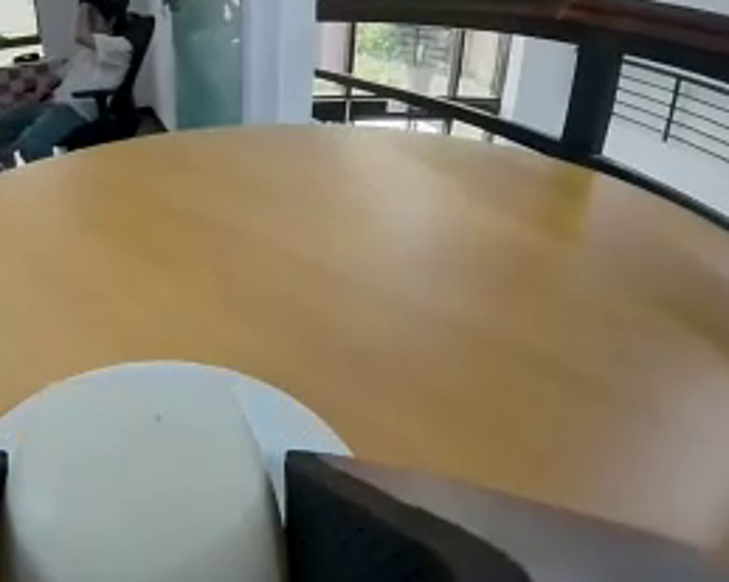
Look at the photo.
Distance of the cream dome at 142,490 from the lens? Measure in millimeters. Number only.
72

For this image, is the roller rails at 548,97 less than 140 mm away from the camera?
No roller rails visible

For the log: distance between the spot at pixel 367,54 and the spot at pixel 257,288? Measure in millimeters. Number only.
5431

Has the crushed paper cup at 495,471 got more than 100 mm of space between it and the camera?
Not found

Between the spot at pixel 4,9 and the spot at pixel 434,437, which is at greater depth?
spot at pixel 4,9

